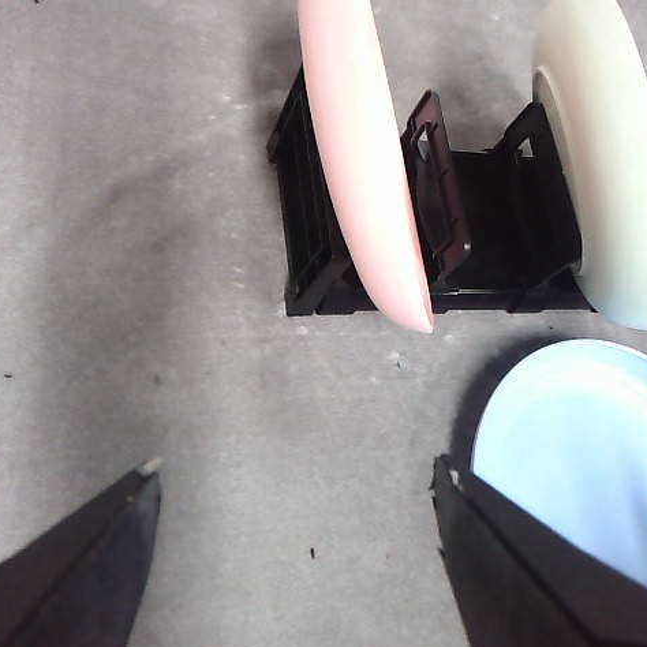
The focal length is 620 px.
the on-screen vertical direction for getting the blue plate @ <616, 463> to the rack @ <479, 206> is up
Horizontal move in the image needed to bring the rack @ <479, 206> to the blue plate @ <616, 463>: right.
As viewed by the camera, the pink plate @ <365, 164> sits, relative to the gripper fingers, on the right.
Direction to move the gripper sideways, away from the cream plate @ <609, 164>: left.
